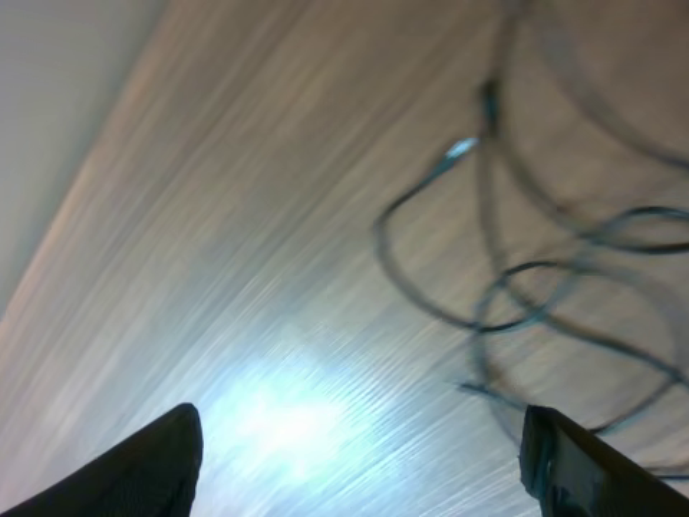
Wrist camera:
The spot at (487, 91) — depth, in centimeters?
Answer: About 28.3 cm
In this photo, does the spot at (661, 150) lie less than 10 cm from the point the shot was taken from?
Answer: No
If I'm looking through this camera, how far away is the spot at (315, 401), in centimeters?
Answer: About 35.6 cm
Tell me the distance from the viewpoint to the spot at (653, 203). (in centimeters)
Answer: About 24.1 cm
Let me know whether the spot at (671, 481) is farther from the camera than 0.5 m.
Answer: No
